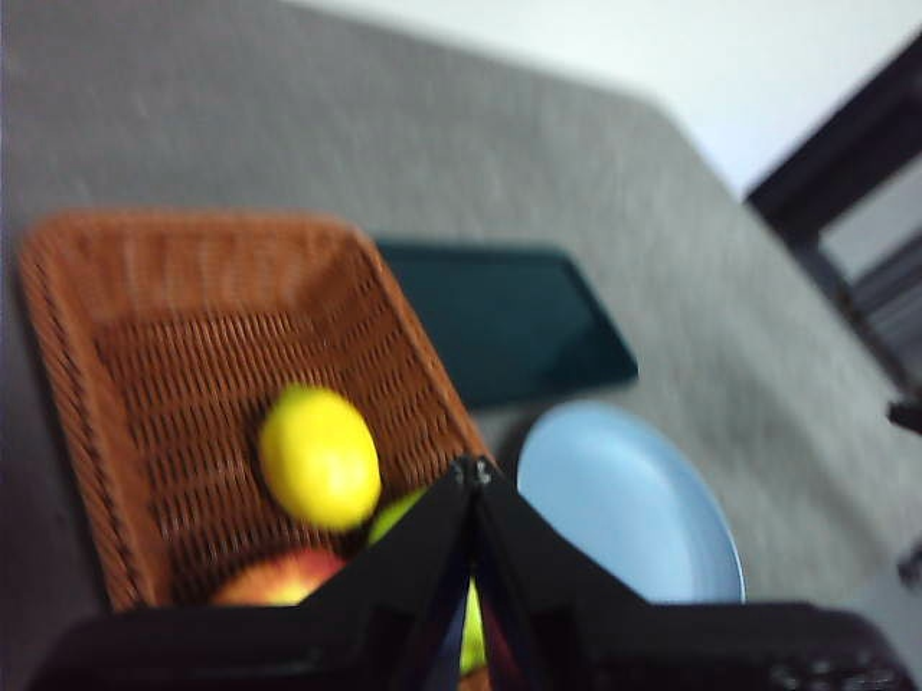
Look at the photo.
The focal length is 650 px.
Prompt: How far past the fingertips, in the pointing direction, is the brown wicker basket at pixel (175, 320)?
Response: ~24.3 cm

Prompt: Range to the lemon at pixel (319, 454)?
Response: ~31.3 cm

Prompt: Left or right of the claw is the brown wicker basket?
Response: left

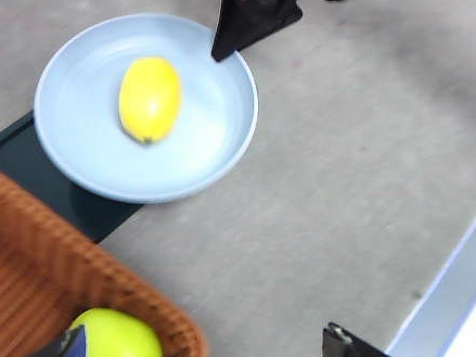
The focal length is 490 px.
Prompt: How far past the fingertips, in the pointing direction, is the lemon?
Response: ~37.4 cm

Prompt: Left or right of the claw is the lemon?
Response: left

